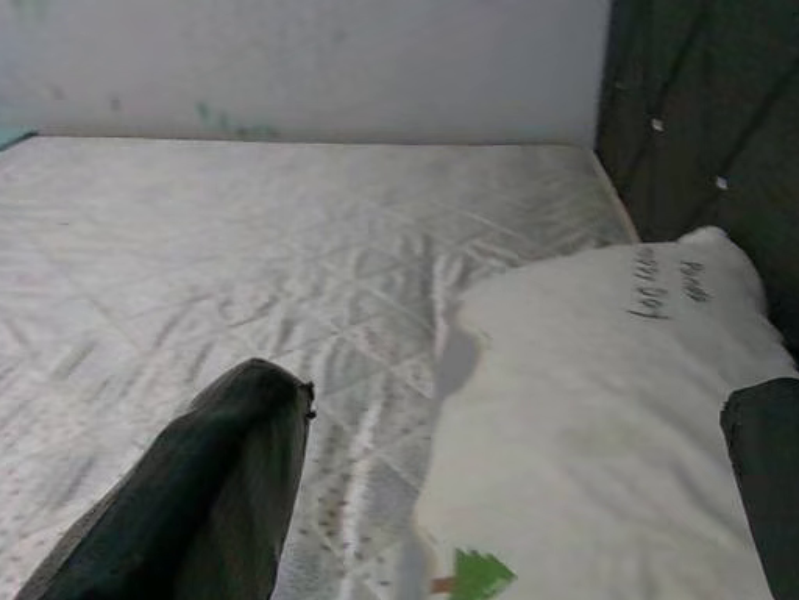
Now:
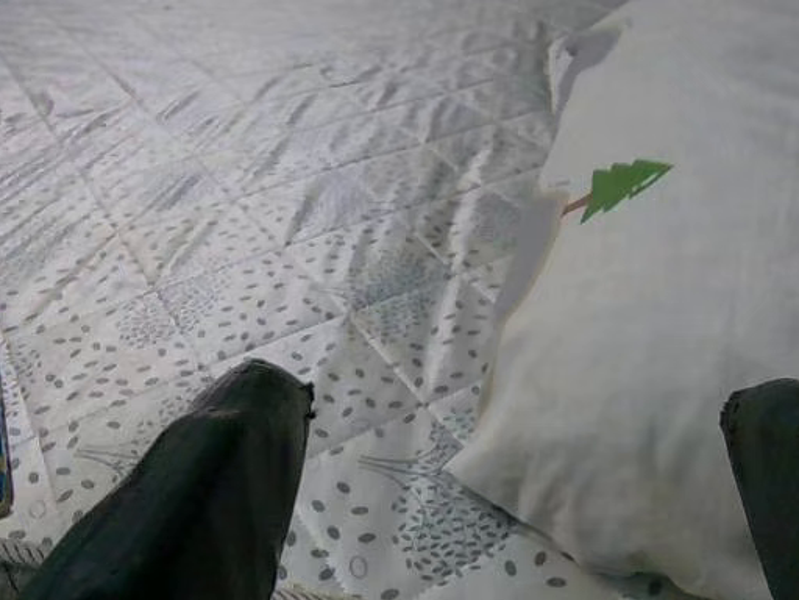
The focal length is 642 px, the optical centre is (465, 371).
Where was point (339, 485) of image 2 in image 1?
out of view
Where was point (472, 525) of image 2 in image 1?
out of view
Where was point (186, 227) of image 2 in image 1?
hidden
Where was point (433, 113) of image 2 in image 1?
[327, 360]
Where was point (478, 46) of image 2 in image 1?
[369, 268]
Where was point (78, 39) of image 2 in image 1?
out of view
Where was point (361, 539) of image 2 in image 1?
out of view
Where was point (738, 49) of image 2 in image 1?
[569, 428]
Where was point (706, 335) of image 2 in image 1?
out of view
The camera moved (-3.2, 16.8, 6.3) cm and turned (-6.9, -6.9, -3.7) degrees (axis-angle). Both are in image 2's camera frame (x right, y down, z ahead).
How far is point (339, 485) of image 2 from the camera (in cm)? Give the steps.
Match in image 1: out of view, so can't triangulate
Depth by eye ≈ 34.4 cm
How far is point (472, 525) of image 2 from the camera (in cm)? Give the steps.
Match in image 1: out of view, so can't triangulate
Depth by eye ≈ 32.7 cm
